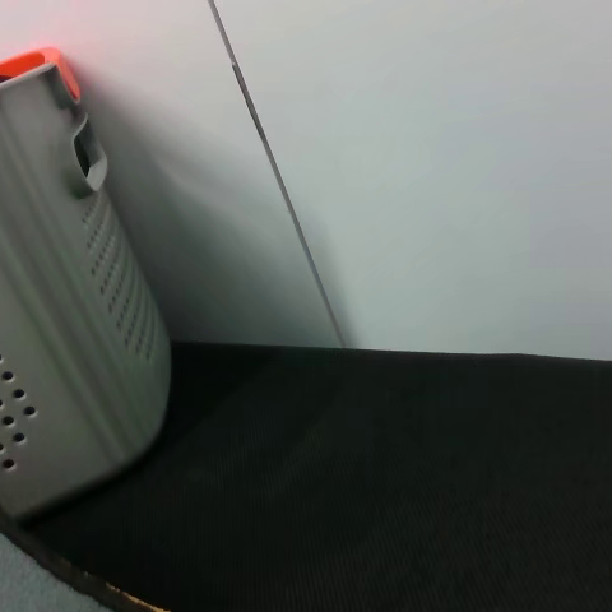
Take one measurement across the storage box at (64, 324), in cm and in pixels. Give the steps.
Real size ~ 22.5 cm
Edge pixels: (64, 79), (64, 497)
Size in pixels = 497 - 79 = 418 px
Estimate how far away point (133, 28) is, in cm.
47.6
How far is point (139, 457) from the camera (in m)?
0.436
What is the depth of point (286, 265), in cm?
53.0
